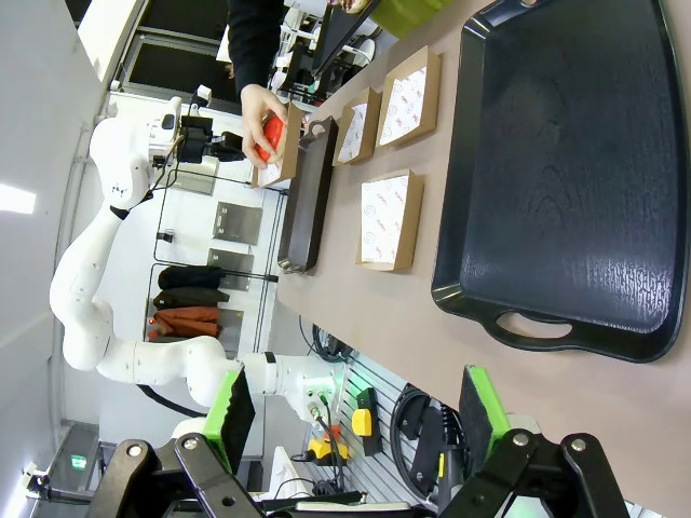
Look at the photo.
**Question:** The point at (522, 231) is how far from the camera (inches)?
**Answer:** Approximately 14.1 in

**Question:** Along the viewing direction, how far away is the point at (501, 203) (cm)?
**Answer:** Approximately 38.8 cm

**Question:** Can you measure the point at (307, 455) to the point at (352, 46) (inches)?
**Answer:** Approximately 124.6 in

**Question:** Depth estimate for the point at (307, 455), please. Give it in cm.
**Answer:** Approximately 91.2 cm

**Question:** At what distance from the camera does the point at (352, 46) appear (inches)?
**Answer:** Approximately 118.0 in

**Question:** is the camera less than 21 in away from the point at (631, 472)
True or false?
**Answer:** True

